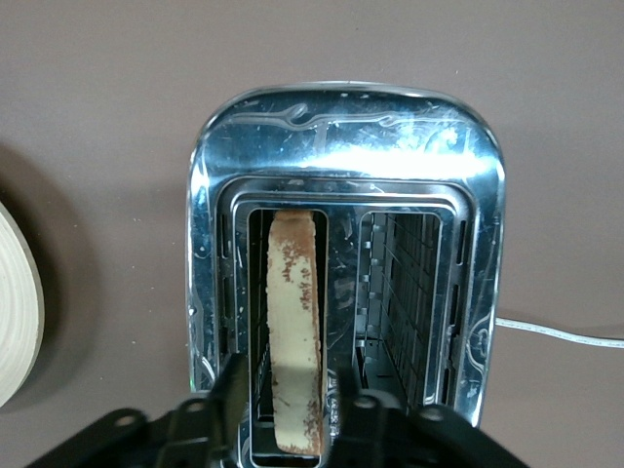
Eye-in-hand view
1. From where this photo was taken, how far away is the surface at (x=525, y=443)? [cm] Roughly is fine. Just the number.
39
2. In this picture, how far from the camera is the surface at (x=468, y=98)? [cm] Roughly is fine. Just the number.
33
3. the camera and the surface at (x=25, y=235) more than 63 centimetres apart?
No
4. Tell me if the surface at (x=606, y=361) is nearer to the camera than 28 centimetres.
No
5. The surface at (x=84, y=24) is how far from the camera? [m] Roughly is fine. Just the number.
0.33
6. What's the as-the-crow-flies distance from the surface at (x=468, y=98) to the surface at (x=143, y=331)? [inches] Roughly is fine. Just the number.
15
